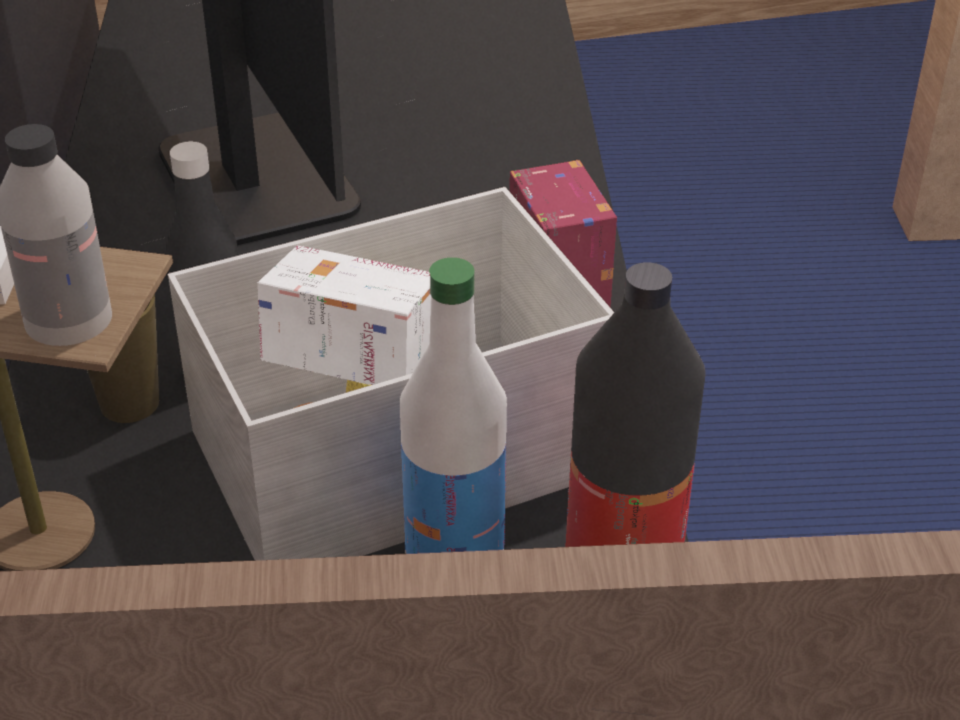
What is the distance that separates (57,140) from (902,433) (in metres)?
1.46

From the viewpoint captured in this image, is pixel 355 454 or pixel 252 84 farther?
pixel 252 84

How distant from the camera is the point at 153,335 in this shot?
4.289 ft

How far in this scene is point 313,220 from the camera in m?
1.57

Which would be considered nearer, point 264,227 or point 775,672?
point 775,672

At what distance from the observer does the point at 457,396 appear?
1.05 metres

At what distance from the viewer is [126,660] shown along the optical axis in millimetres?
529

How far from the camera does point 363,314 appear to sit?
116.0cm

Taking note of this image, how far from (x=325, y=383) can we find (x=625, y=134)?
2.12 m

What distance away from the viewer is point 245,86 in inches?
60.65

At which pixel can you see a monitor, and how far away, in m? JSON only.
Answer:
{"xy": [303, 99], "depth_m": 1.362}

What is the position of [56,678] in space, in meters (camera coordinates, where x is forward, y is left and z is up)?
(0.533, 0.147, -0.111)

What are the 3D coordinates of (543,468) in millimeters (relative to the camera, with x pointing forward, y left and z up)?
(1258, -52, -89)

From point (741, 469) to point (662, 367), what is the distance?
1.59 meters

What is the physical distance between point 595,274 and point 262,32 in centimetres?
40.0

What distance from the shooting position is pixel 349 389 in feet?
4.23

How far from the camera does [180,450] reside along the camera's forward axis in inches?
51.93

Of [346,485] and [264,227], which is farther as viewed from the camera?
[264,227]
